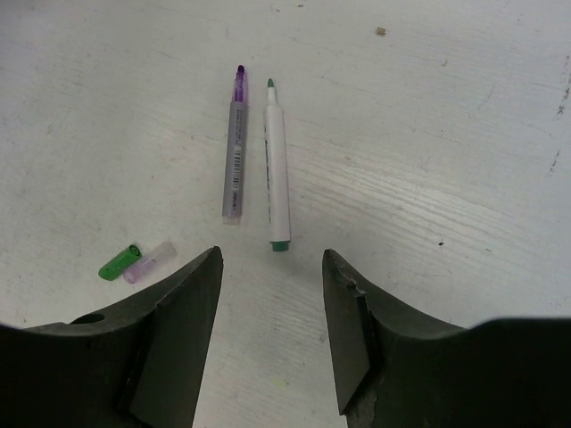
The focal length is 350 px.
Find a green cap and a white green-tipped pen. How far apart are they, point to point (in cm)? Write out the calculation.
Green cap: at (119, 263), depth ≈ 24.6 cm
White green-tipped pen: at (277, 169), depth ≈ 22.9 cm
Difference across the image ≈ 13.0 cm
Depth difference = 24.6 - 22.9 = 1.7 cm
Straight-line distance = √(difference across the image² + depth difference²) = √(13.0² + 1.7²) = 13.1 cm
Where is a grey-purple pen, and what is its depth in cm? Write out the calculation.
Position in the image: (235, 165)
Edge pixels: (231, 223), (242, 65)
Span in the image = √((242 - 231)² + (223 - 65)²) = 158 px
Physical span ≈ 10.6 cm
Distance from the camera = focal length × physical span / span in the image = 350 × 10.6 / 158 = 23.5 cm
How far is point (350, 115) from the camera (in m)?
0.222
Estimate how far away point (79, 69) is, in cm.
26.4
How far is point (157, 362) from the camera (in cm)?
7.7
